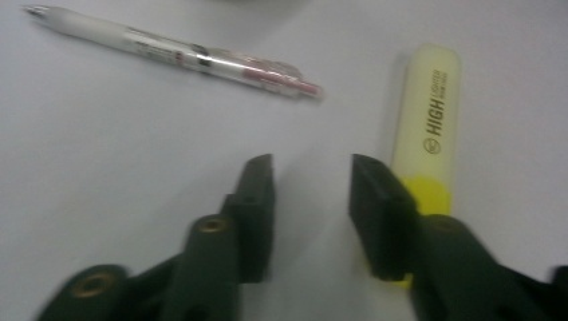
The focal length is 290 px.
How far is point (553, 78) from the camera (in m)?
0.168
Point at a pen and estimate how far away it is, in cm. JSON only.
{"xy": [181, 52], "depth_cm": 13.6}
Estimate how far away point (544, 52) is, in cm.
17.6
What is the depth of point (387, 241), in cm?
7.5
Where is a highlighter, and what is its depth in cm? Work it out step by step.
Position in the image: (429, 106)
Endpoints: (397, 126), (456, 131)
Apparent size = sqrt((456 - 397)^2 + (131 - 126)^2) = 59 px
Actual size: about 2.6 cm
Depth = focal length * actual size / apparent size = 290 * 2.6 / 59 = 12.8 cm
